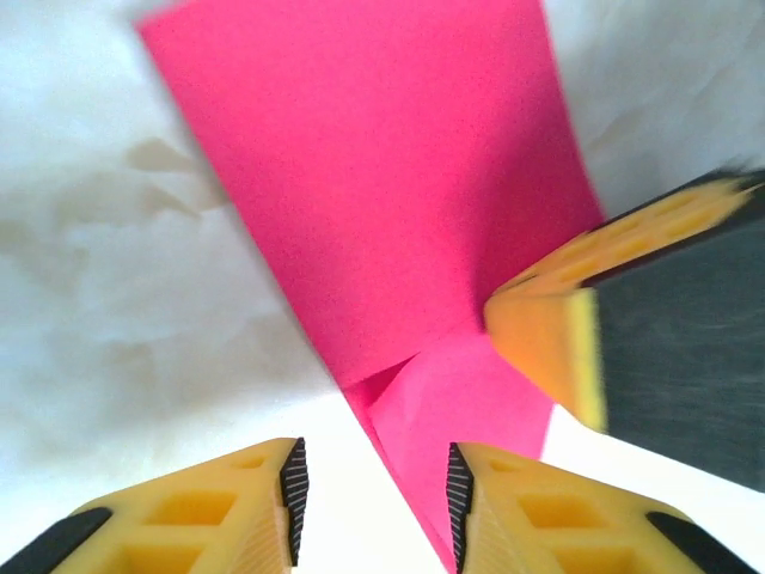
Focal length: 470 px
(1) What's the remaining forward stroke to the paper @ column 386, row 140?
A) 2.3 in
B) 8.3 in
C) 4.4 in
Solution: A
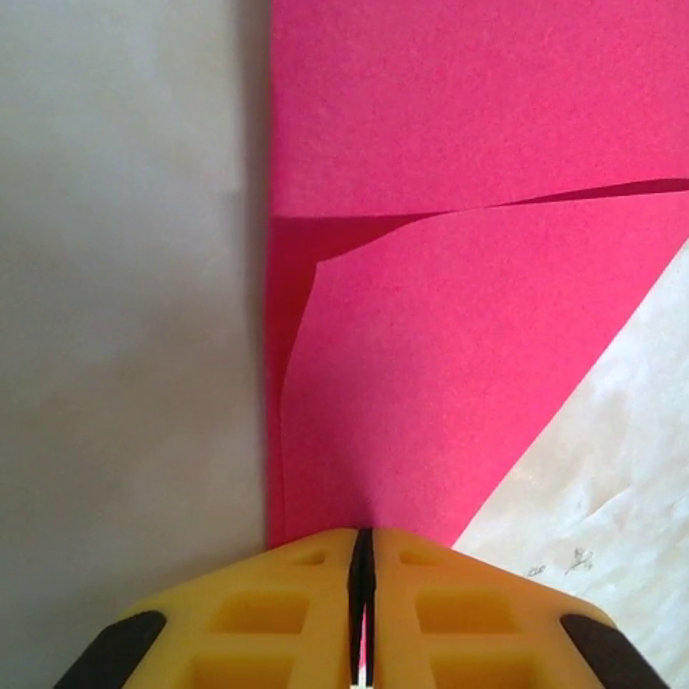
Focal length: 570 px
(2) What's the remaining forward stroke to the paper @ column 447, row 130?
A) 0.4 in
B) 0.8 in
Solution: A
